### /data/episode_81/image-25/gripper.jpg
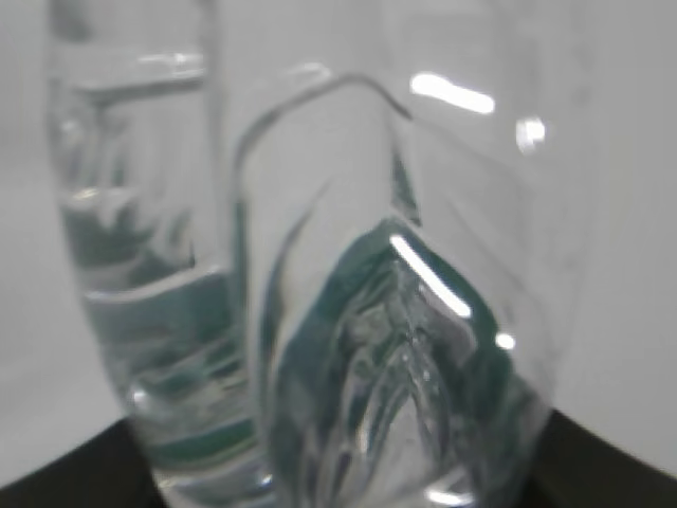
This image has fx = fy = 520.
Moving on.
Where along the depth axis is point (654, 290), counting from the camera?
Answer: about 0.26 m
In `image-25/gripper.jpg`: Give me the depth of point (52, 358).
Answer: about 0.25 m
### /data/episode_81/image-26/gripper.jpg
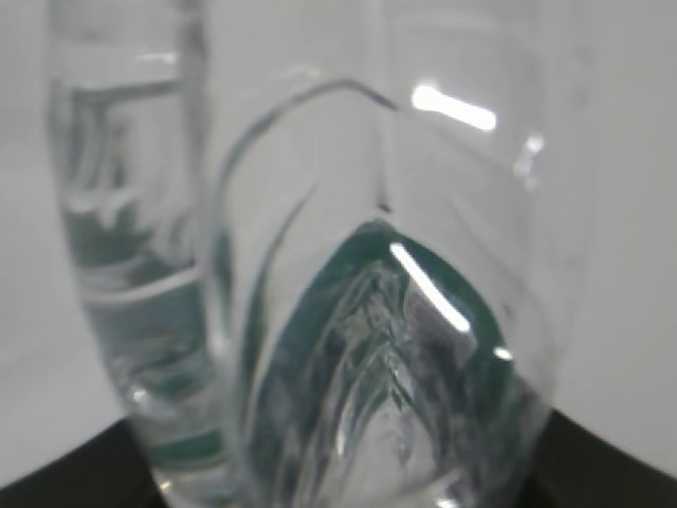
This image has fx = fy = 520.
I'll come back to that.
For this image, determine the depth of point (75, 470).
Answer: about 0.07 m
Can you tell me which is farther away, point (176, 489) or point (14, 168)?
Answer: point (14, 168)
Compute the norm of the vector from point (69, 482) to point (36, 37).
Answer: about 0.24 m
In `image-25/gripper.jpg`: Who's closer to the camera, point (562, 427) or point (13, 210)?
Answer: point (562, 427)
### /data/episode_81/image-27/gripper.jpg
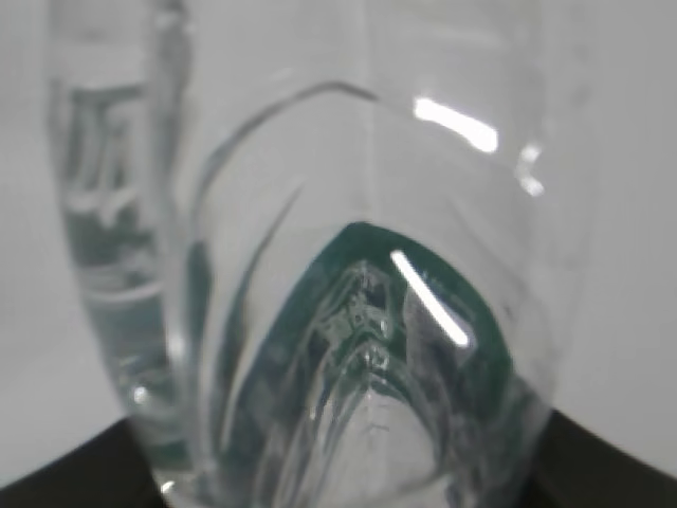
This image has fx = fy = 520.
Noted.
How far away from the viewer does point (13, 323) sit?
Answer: about 0.25 m
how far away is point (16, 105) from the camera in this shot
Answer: about 0.24 m
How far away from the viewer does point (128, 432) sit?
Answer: about 0.08 m
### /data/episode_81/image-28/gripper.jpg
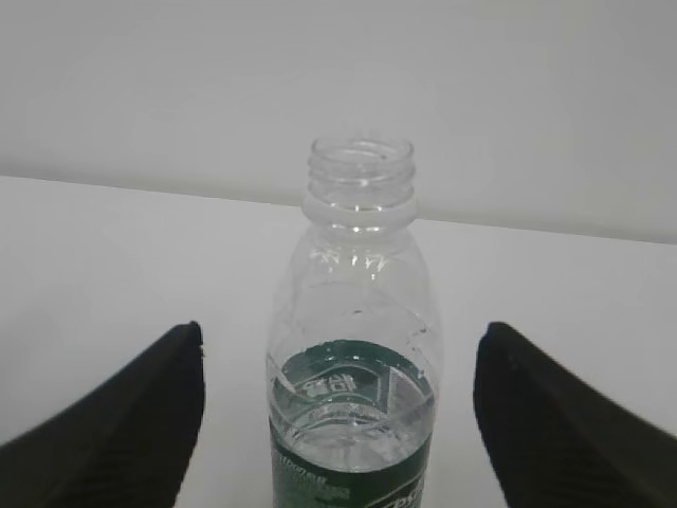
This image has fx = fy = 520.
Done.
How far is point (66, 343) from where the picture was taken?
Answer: about 0.32 m
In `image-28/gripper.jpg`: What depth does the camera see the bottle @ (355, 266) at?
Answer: about 0.39 m
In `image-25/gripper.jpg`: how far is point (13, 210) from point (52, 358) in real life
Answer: about 0.07 m
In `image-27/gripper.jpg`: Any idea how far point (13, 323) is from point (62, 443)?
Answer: about 0.08 m
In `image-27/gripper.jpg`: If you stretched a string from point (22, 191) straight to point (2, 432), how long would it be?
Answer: about 0.11 m
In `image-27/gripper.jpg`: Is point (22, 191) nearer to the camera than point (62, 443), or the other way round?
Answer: point (22, 191)
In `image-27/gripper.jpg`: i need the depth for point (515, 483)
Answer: about 0.07 m
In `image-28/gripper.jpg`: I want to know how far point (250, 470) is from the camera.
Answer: about 0.25 m
